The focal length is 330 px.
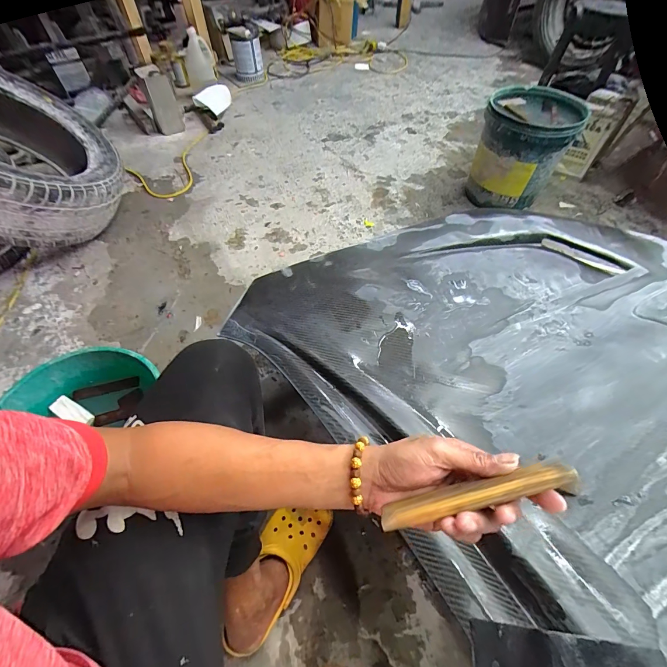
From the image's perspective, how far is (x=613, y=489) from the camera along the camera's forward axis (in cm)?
40.0

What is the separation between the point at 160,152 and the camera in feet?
4.937

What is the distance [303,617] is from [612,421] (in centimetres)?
59.4

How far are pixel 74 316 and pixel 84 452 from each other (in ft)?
3.007

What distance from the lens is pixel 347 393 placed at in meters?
0.508

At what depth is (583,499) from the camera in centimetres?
40.1

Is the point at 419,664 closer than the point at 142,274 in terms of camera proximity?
Yes

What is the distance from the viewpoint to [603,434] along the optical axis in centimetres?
42.9

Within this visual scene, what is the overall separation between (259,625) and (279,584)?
5.9cm

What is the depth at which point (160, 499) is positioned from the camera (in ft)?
1.022

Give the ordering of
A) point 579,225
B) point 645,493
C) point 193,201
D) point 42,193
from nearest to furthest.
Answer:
point 645,493, point 579,225, point 42,193, point 193,201

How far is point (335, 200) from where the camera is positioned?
4.294 feet

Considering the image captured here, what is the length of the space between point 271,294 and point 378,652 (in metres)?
0.650

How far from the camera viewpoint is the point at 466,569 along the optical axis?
380 millimetres

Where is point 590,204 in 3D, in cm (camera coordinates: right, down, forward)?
(101.7, -50.9, 131.5)

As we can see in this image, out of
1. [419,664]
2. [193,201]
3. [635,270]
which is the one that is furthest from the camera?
[193,201]

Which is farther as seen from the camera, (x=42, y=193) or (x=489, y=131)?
(x=489, y=131)

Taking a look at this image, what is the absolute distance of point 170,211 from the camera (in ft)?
4.191

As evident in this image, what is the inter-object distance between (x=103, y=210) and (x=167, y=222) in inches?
8.66

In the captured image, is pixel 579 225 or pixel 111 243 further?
pixel 111 243

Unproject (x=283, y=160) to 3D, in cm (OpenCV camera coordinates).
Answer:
(-22.1, -76.2, 147.0)

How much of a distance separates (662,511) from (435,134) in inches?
69.25

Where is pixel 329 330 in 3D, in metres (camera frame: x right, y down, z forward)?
(-0.007, -0.005, 0.572)
